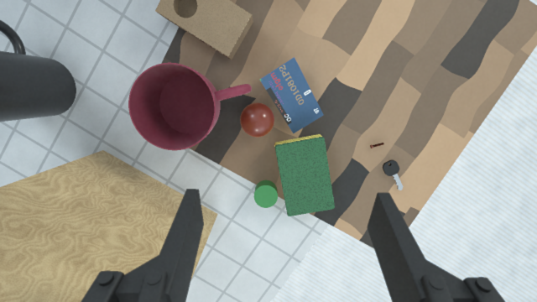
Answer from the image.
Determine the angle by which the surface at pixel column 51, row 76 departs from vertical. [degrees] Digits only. 0
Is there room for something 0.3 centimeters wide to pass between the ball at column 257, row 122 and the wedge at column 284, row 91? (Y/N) Y
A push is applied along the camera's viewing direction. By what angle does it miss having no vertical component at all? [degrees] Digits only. 79
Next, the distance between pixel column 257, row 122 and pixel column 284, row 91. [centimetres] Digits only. 4.8
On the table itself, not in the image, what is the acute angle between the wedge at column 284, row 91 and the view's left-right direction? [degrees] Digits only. 58
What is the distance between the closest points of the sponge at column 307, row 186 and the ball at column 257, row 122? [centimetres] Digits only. 1.7
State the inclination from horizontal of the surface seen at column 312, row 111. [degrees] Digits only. 28
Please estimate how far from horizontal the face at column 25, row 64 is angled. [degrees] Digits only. 90
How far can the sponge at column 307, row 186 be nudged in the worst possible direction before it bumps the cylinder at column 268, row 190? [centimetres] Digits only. 0.7
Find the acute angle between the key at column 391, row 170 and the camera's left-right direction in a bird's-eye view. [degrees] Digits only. 63
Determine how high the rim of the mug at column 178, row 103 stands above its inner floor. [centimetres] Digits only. 6.8
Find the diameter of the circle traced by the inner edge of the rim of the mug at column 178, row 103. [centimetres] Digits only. 8.3
